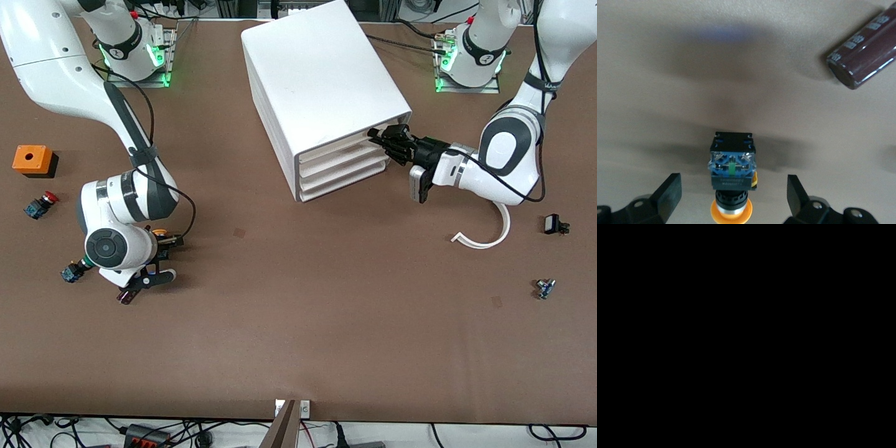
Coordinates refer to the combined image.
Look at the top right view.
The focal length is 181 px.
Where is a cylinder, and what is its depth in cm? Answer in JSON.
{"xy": [863, 54], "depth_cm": 11.0}
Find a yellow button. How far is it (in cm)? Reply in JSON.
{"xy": [732, 166], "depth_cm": 13.8}
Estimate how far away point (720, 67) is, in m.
0.133
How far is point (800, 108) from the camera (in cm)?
15.0
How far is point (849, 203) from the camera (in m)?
0.201
